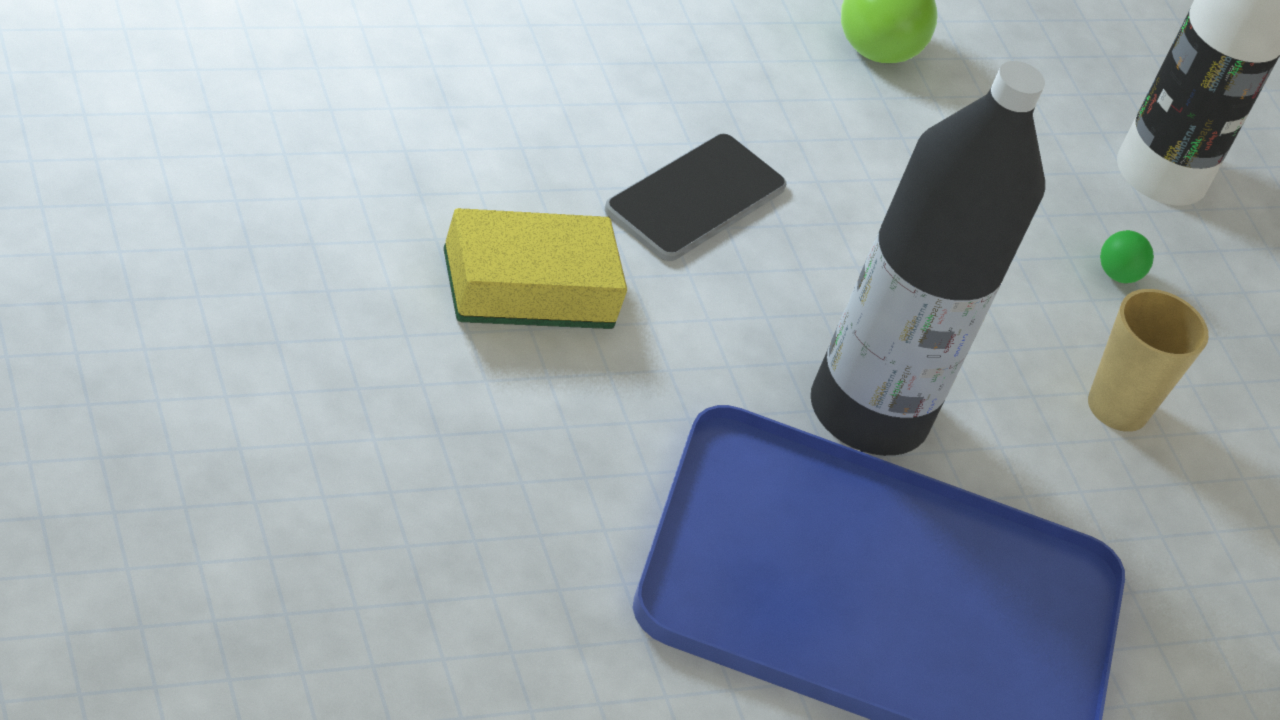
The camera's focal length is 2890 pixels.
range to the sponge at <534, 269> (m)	1.97
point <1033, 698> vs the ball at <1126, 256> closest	point <1033, 698>
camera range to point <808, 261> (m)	2.11
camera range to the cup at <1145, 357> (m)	2.00
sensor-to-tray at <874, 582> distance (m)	1.90
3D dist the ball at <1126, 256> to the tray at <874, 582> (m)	0.39
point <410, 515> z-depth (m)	1.84
